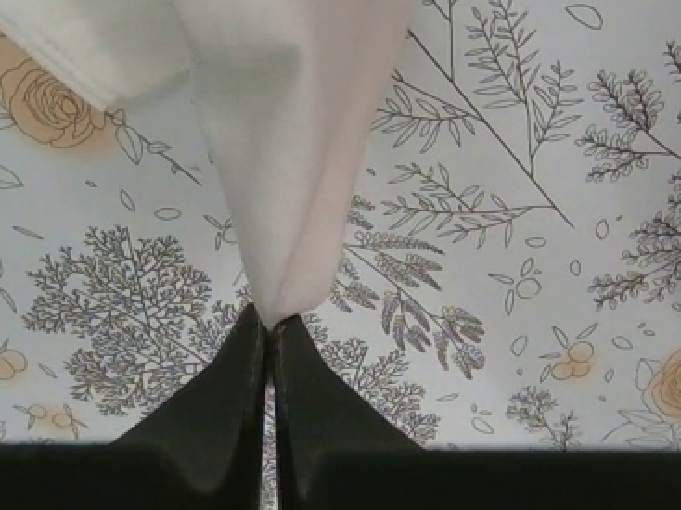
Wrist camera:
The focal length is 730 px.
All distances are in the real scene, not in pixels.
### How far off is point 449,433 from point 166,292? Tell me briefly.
Close to 0.120 m.

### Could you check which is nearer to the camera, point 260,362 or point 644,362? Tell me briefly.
That's point 260,362.

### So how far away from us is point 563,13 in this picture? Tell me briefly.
That's 0.192 m.

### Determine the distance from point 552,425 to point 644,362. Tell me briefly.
Around 0.040 m.

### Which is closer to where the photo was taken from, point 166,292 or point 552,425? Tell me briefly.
Should be point 166,292.

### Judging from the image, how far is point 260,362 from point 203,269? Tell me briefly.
I get 0.115 m.

